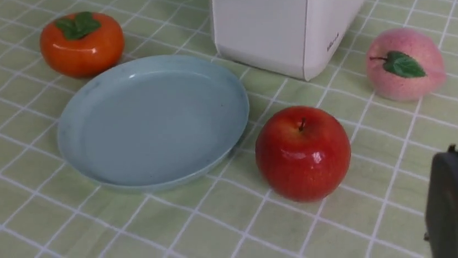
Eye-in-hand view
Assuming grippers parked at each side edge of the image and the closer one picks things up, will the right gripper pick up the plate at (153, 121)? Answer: no
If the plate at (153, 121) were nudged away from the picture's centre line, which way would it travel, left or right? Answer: left
